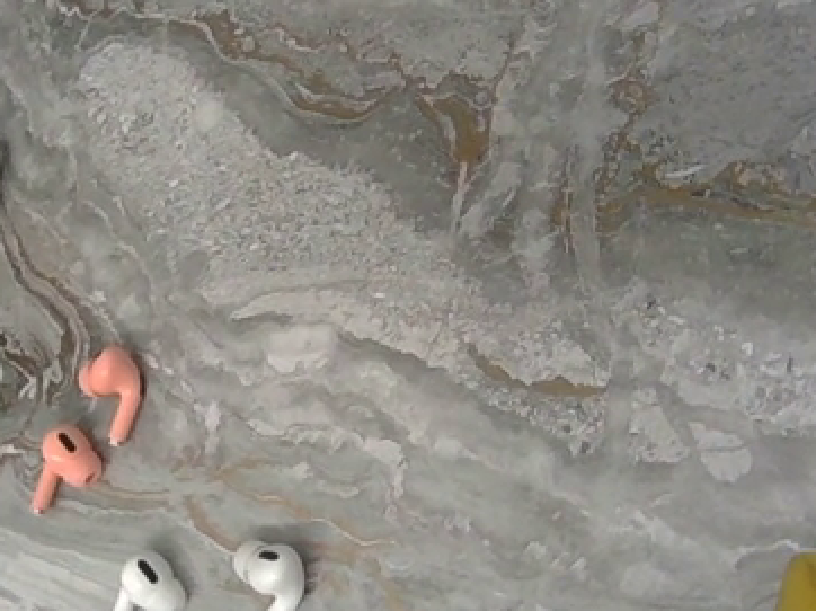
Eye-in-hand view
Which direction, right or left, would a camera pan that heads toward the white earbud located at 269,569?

Left

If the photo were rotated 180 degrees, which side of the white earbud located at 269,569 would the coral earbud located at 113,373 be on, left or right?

Right

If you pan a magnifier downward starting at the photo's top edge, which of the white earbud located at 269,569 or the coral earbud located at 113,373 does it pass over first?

The coral earbud

